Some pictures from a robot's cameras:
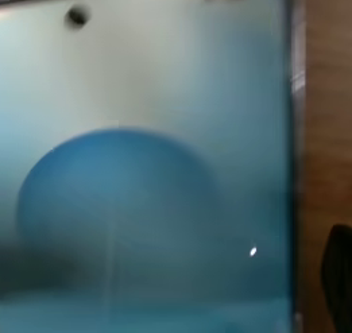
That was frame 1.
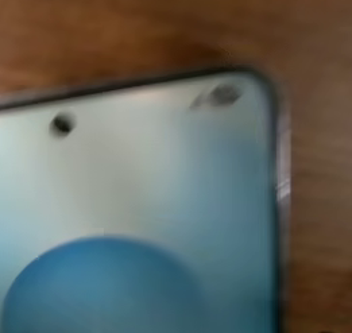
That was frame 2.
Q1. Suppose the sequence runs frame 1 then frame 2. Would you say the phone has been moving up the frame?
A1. no

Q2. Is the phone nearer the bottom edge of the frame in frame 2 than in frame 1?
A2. yes

